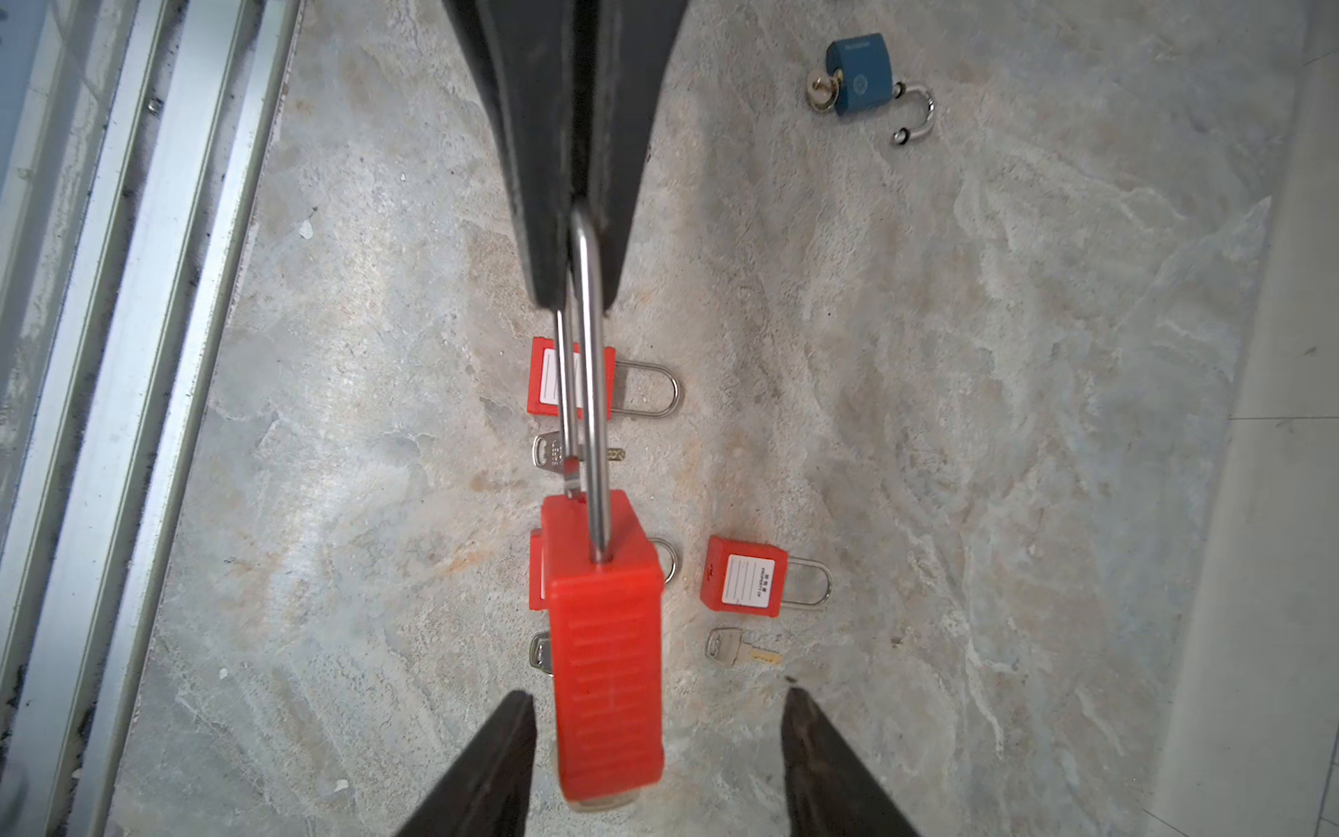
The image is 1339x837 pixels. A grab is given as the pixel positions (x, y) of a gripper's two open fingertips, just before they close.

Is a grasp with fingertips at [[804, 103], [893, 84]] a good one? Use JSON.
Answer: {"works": true}

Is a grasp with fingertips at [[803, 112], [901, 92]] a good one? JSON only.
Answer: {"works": true}

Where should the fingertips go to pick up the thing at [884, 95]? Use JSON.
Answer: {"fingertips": [[813, 35], [883, 132]]}

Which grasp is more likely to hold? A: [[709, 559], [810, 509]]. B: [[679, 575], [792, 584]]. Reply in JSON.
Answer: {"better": "B", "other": "finger_hits_object"}

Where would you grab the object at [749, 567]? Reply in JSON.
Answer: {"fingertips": [[687, 605], [791, 554]]}

